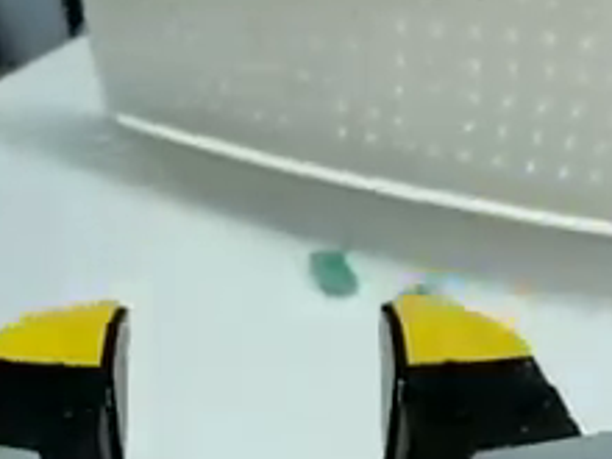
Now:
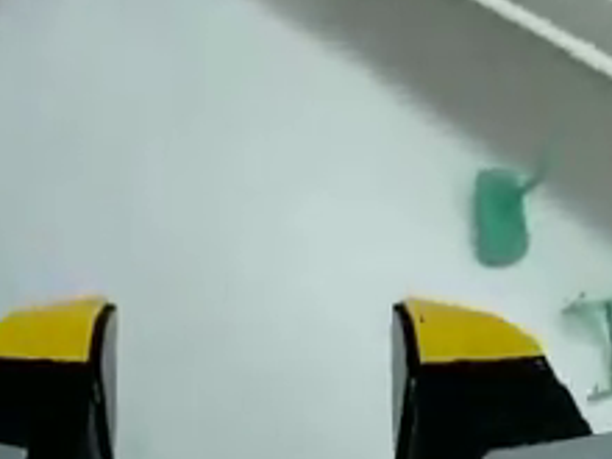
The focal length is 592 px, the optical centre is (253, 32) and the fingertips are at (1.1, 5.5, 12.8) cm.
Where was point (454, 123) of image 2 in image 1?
[288, 234]
